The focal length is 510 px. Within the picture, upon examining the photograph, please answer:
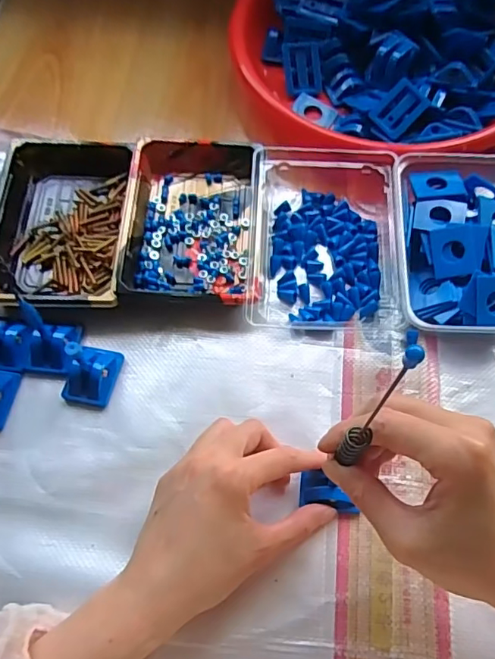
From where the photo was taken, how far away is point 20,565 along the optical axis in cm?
33.3

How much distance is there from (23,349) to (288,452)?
221 millimetres

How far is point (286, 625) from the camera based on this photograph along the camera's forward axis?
29.7 cm

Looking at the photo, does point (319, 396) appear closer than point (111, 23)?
Yes

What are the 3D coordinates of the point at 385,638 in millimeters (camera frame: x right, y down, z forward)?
(86, 193, 286)

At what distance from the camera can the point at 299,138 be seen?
508 mm

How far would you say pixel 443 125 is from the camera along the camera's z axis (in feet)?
1.527

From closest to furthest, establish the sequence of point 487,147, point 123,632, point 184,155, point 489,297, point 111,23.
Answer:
point 123,632
point 489,297
point 487,147
point 184,155
point 111,23

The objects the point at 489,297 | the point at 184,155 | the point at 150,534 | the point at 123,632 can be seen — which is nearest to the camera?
the point at 123,632

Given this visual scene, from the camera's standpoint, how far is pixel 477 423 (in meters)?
0.235

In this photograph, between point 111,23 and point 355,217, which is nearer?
point 355,217

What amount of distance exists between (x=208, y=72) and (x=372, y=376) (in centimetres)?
36.4

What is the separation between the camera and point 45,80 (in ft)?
1.898

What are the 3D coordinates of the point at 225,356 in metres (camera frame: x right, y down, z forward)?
(-0.015, 0.023, 0.402)

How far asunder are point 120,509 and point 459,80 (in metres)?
0.467

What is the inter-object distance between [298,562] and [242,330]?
18.4 cm

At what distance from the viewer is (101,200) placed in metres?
0.489

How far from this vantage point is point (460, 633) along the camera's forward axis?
0.284 metres

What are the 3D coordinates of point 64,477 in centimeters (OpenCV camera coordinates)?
(-12.6, 10.5, 36.5)

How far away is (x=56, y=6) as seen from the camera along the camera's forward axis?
2.071 ft

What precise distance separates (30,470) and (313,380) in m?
0.210

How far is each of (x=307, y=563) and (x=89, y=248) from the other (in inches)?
12.00
